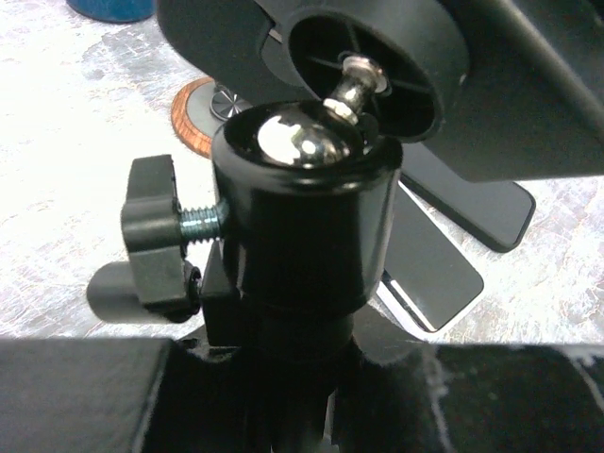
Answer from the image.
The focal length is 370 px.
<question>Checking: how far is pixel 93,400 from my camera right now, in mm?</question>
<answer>32 mm</answer>
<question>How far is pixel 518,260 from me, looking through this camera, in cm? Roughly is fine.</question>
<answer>30 cm</answer>
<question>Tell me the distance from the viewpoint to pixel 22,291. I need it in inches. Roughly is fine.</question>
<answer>8 in</answer>
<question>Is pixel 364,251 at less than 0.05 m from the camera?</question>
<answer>no</answer>
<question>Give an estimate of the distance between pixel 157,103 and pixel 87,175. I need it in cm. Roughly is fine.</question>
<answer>8 cm</answer>
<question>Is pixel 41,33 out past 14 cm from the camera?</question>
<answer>yes</answer>
